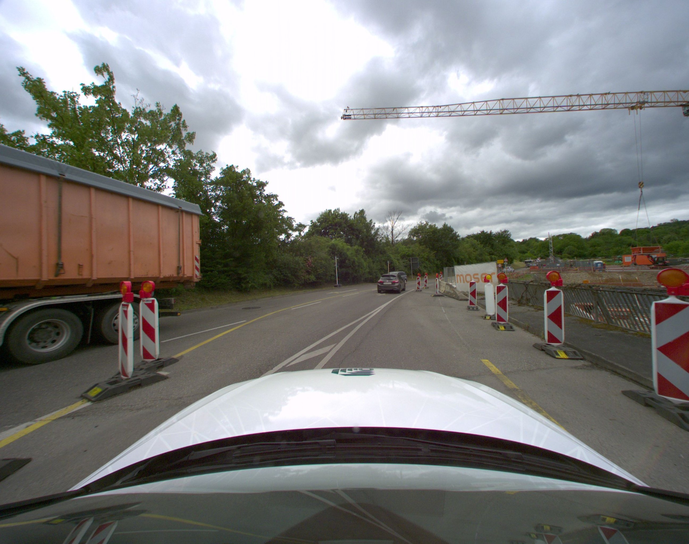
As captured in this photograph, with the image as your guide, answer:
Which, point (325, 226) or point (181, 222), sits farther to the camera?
point (325, 226)

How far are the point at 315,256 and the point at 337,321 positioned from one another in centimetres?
1609

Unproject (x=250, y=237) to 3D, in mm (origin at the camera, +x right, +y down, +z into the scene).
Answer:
(-6803, -2243, 17744)

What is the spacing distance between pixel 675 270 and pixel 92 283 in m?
84.4

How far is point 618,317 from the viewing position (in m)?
6.29

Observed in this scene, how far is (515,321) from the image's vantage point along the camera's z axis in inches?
293

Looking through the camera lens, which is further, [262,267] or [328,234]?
[328,234]

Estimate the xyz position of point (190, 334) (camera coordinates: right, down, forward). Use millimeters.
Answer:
(-4174, 1648, 6781)

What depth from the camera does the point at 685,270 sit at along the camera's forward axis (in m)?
42.8

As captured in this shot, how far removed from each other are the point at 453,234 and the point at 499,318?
50.1 meters

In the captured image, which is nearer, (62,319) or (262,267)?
(62,319)

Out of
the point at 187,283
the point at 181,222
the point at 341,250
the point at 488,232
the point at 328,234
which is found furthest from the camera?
the point at 488,232

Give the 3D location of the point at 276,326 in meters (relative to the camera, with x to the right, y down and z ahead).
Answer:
(-2.14, 1.64, 7.60)

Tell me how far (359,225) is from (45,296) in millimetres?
36269

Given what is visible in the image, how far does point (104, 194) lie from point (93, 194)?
0.18 meters

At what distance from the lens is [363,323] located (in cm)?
778

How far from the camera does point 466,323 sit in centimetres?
759

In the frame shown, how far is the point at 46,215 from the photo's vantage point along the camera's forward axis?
4.91m

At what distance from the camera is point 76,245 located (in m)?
5.29

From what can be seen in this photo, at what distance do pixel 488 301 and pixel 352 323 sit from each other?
193 inches

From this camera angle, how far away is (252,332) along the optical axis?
6.94 meters

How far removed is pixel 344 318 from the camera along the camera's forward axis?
8.94 m

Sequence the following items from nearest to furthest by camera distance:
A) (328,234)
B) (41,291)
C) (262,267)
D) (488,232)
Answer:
(41,291) < (262,267) < (328,234) < (488,232)
